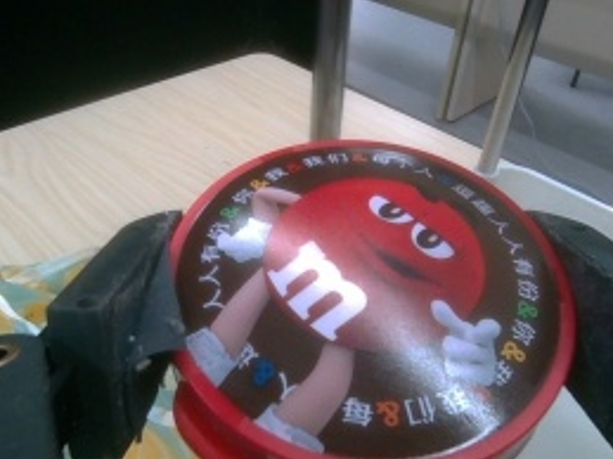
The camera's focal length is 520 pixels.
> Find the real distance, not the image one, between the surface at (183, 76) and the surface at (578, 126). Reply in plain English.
I'd say 155.5cm.
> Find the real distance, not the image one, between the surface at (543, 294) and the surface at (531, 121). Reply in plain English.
I'd say 183.0cm.
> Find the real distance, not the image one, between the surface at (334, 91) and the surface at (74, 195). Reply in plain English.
I'd say 31.0cm.
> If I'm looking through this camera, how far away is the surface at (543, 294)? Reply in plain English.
8.2cm, roughly.
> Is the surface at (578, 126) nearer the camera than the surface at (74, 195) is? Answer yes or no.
No
